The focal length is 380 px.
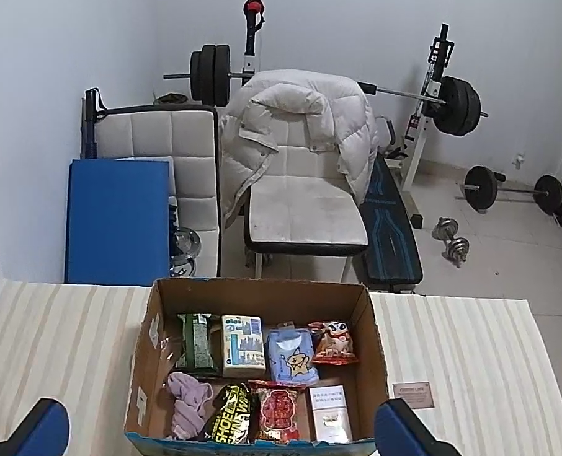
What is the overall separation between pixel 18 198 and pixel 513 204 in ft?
9.393

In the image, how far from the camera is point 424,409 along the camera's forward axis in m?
0.537

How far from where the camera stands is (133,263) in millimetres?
964

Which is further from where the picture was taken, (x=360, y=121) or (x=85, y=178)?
(x=360, y=121)

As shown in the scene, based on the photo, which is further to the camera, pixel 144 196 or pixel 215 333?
pixel 144 196

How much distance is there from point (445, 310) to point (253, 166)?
0.937 m

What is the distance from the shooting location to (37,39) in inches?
26.02

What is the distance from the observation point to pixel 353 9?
1761mm

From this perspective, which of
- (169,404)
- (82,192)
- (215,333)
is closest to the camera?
(169,404)

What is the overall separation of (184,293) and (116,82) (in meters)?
1.034

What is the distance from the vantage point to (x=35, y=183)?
739mm

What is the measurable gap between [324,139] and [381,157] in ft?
2.728

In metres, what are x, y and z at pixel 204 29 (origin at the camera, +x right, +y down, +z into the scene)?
(-0.358, -1.072, 1.781)

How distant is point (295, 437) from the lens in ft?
1.486

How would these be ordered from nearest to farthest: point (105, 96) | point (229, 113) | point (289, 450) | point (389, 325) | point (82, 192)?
point (289, 450)
point (389, 325)
point (82, 192)
point (105, 96)
point (229, 113)

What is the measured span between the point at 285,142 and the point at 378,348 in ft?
3.446

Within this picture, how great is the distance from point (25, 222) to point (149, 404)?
52.3cm

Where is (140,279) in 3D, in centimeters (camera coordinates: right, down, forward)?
(-38.0, 13.6, 96.4)

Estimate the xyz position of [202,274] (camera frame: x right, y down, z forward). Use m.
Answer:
(-0.228, 0.135, 1.076)

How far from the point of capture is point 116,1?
111.2cm

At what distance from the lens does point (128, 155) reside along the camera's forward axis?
1.063 m

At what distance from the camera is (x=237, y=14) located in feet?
5.750
